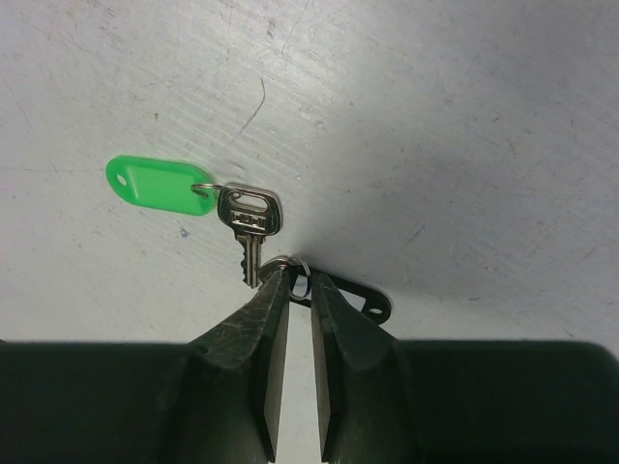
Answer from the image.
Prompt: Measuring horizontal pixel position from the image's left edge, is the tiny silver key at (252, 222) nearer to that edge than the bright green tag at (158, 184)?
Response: no

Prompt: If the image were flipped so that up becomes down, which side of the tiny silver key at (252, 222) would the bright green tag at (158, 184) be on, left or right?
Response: left

